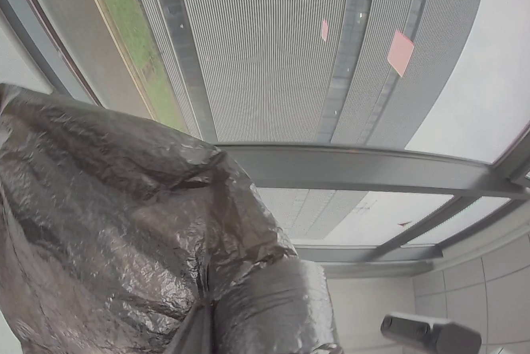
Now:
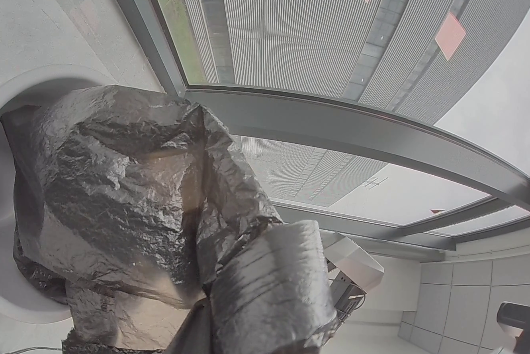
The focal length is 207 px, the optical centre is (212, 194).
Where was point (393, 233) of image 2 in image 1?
[372, 254]
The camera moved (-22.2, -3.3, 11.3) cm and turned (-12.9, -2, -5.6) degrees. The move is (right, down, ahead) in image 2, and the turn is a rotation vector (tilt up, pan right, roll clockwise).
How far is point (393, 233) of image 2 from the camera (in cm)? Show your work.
Match in image 1: (372, 254)
Lens distortion: too large to triangulate
Depth by eye ≈ 176.9 cm
